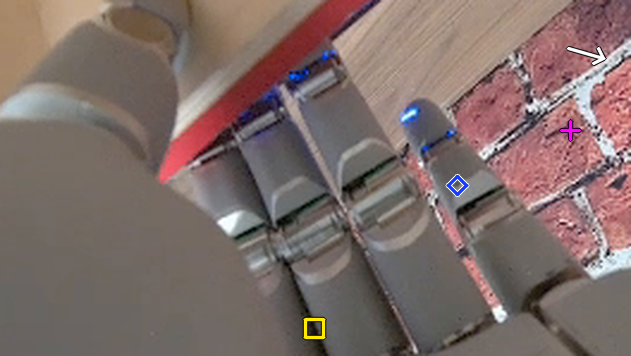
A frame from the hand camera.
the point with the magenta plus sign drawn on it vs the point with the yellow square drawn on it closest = the point with the yellow square drawn on it
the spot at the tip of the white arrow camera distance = 39.9 cm
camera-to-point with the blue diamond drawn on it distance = 13.7 cm
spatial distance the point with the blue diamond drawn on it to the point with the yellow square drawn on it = 5.1 cm
